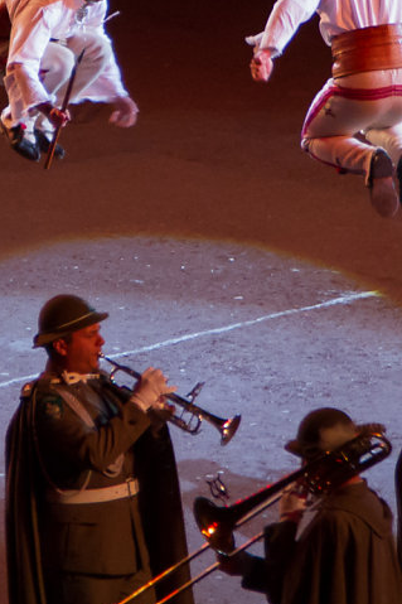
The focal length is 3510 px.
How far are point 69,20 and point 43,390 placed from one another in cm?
700

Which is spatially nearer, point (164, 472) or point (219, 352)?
point (164, 472)

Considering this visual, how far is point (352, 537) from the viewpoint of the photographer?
10.8 m

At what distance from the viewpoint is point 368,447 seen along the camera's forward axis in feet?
35.8

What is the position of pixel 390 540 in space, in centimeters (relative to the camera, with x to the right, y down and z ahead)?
(59, 74, 1094)

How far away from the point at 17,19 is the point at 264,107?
1137 centimetres

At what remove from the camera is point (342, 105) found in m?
20.0

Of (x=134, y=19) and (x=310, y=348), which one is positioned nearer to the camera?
(x=310, y=348)

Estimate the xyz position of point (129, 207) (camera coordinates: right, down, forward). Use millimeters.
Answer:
(-531, -698, 25920)

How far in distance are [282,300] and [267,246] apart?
78.1 inches

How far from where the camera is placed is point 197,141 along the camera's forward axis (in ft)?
93.8

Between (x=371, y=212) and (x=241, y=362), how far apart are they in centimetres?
572

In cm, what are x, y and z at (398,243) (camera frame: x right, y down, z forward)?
(138, -40, 2450)

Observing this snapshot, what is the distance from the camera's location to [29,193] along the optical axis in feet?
87.0

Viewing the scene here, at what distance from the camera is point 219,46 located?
33.5m

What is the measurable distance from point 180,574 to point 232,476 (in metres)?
4.67

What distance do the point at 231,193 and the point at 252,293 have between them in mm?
3847

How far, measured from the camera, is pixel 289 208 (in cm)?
2581

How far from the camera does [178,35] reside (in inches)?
1340

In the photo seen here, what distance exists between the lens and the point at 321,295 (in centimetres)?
2261

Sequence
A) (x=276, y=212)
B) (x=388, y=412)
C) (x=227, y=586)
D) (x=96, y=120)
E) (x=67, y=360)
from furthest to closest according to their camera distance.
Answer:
1. (x=96, y=120)
2. (x=276, y=212)
3. (x=388, y=412)
4. (x=227, y=586)
5. (x=67, y=360)

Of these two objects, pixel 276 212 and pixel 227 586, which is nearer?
pixel 227 586

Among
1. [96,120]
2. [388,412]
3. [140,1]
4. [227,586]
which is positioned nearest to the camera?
[227,586]
